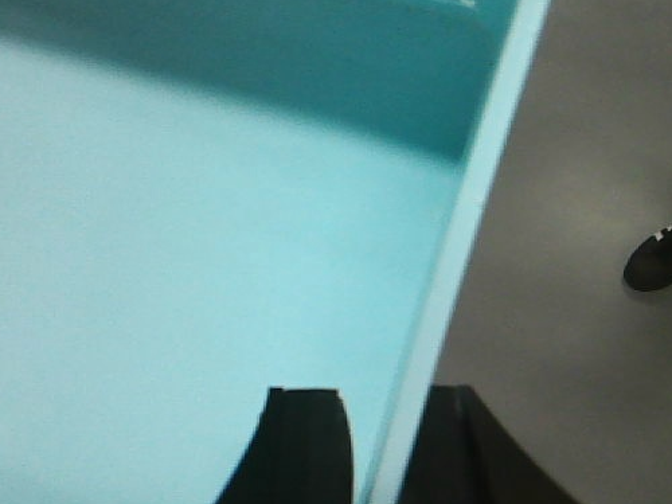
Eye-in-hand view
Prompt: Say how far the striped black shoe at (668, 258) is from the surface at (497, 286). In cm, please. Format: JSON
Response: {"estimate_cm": 32}

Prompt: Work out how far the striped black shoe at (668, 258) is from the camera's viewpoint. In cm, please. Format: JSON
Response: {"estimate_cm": 124}

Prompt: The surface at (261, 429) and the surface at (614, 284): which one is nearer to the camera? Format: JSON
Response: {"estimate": "surface at (261, 429)"}

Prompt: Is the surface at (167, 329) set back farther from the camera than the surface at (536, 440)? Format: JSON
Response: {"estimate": false}

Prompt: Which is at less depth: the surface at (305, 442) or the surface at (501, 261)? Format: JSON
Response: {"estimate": "surface at (305, 442)"}

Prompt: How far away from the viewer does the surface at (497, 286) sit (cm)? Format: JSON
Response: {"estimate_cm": 130}

